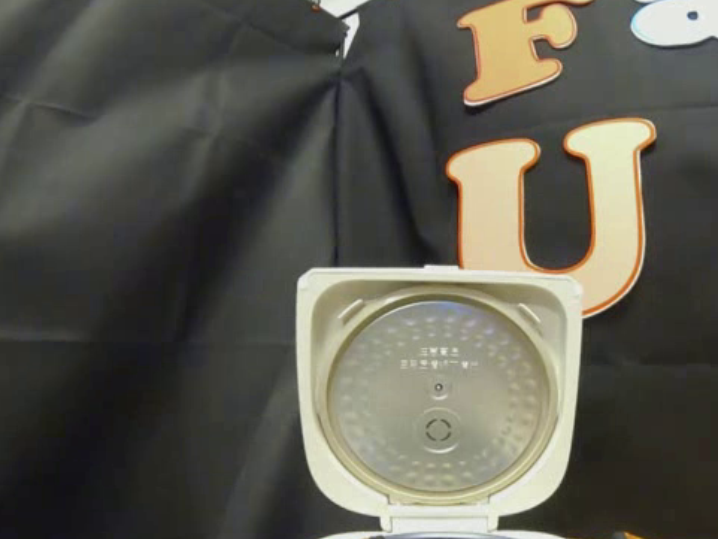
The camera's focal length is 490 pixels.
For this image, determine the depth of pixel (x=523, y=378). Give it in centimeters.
38.4
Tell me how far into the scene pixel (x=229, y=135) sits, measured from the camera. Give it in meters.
0.883
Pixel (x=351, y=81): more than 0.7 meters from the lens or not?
yep
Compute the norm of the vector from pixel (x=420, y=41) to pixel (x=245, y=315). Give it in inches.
31.4
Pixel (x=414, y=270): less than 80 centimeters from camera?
yep
